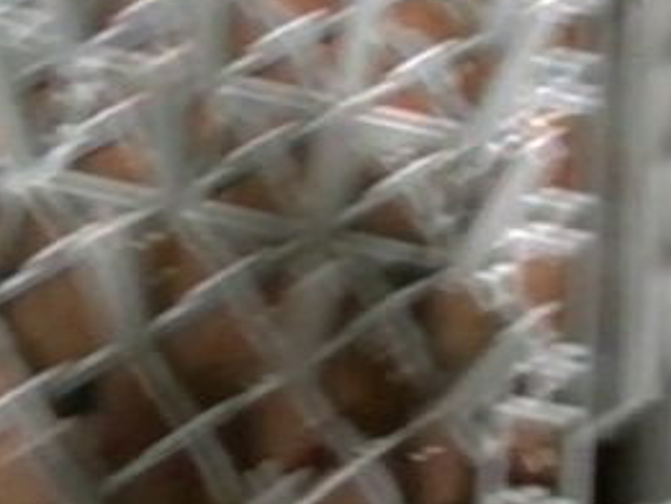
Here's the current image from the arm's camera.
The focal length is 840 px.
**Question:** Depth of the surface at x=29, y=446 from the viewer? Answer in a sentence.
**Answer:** In camera coordinates, the surface at x=29, y=446 has a depth of 26.3 cm.

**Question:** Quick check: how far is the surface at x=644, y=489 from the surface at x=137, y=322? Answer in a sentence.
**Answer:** The direct distance between the surface at x=644, y=489 and the surface at x=137, y=322 works out to 16.8 cm.

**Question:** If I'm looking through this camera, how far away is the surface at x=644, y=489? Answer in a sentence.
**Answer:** The photo places the surface at x=644, y=489 at a depth of 23.7 cm.

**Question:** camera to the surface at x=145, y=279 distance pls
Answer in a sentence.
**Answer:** The camera depth at the surface at x=145, y=279 is 29.3 cm.

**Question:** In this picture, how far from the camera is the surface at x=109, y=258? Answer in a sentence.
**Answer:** The surface at x=109, y=258 appears at a camera distance of 29.3 cm.

